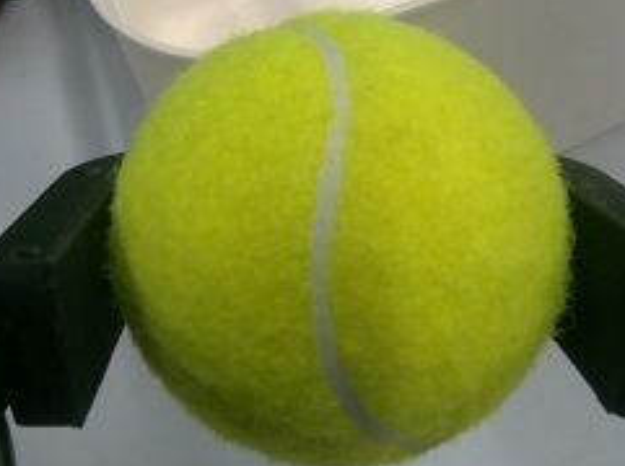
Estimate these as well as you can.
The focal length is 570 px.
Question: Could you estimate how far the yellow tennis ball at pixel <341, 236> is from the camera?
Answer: 6.5cm

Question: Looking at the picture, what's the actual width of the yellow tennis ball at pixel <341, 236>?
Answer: 6.2cm

